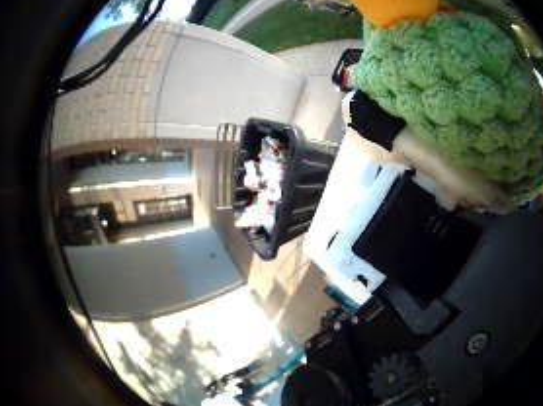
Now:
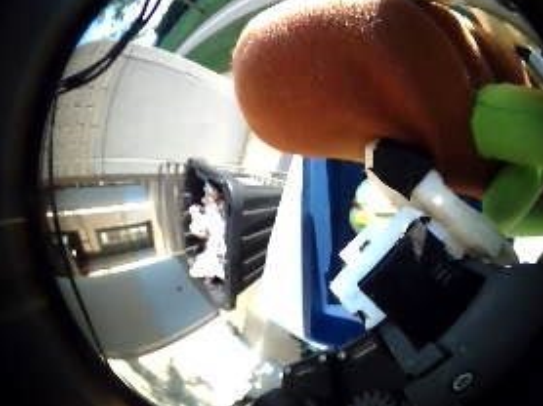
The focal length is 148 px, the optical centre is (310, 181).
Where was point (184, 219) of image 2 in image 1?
[238, 174]
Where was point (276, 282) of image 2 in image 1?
[330, 216]
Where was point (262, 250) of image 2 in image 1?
[313, 204]
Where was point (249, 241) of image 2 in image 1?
[303, 190]
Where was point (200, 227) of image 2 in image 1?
[253, 180]
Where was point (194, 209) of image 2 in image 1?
[249, 164]
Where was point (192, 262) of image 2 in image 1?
[238, 215]
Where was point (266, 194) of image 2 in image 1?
[325, 150]
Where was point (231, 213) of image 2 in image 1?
[292, 159]
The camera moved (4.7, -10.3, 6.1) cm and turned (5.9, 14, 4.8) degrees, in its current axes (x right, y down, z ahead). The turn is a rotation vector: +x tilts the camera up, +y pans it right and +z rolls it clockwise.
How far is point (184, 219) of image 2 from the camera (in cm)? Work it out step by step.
Same point in image 1: (238, 174)
Lens distortion: too large to triangulate
Depth ≈ 53.0 cm
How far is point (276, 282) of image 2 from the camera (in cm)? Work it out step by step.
Same point in image 1: (330, 216)
Lens distortion: too large to triangulate
Depth ≈ 28.5 cm
